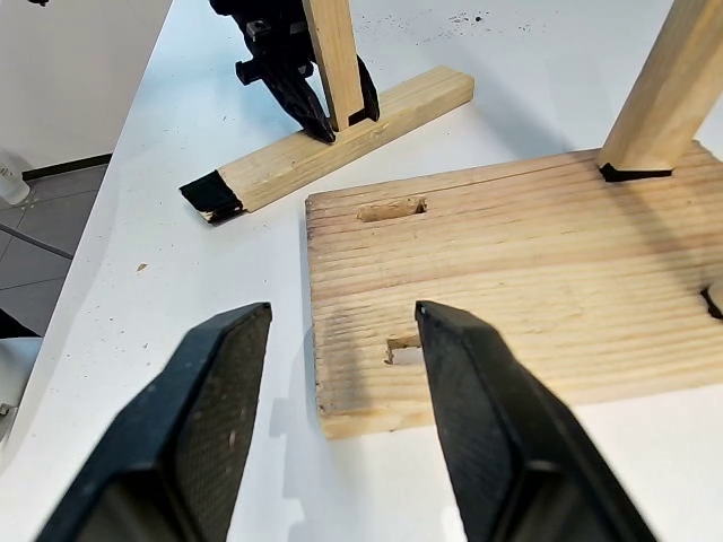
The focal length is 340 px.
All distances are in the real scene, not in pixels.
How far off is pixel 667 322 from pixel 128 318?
0.871 feet

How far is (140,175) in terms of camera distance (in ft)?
0.919

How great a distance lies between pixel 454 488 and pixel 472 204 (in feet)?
0.480

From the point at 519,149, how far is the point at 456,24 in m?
0.219

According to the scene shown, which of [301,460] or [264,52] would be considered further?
[264,52]

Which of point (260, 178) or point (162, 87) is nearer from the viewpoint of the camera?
point (260, 178)

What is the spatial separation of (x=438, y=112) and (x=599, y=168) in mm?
130

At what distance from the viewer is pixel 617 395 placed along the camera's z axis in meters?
0.137

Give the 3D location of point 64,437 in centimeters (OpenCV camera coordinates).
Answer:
(-14.3, 7.2, 16.7)

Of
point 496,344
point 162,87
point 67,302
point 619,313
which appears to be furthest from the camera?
point 162,87

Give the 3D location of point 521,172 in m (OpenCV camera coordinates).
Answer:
(0.093, -0.067, 0.194)

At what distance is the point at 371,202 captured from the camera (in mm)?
197

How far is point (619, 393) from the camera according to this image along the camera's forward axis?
135mm

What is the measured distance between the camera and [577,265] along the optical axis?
0.156 m

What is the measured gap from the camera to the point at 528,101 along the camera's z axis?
0.889ft

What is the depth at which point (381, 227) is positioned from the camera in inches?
7.30

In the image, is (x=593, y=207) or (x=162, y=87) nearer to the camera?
(x=593, y=207)

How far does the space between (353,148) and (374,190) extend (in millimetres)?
68

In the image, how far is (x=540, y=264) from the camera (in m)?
0.160

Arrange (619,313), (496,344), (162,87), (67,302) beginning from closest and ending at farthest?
(496,344) → (619,313) → (67,302) → (162,87)

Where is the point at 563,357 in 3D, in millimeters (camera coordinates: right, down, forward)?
(81, 26, 135)

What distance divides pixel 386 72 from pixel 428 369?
1.055ft

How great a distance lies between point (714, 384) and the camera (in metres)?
0.140
